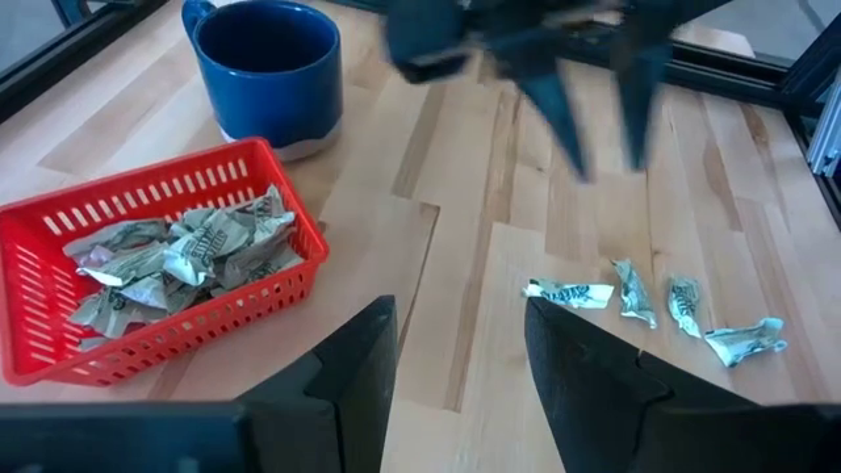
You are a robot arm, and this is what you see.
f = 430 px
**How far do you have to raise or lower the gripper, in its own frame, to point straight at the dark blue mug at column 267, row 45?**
up 89 mm

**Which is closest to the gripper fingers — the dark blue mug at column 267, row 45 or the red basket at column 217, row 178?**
red basket

